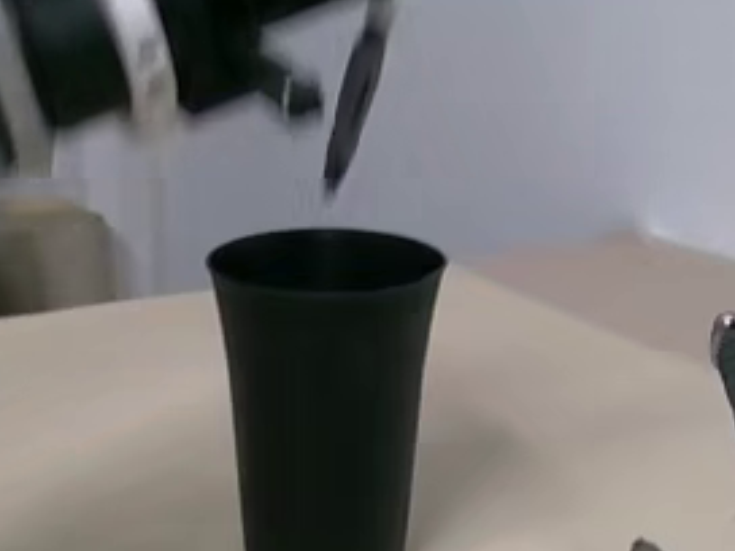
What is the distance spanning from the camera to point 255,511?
1.219 ft

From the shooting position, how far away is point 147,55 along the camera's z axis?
0.279 m

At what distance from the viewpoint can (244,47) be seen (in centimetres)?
30.2

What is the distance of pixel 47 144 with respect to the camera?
281mm

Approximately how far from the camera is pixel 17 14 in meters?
0.269

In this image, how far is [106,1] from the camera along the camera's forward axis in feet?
0.895

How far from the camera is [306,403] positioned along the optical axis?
0.339 m

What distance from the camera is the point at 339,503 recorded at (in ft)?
1.184

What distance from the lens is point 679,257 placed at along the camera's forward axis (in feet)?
2.626
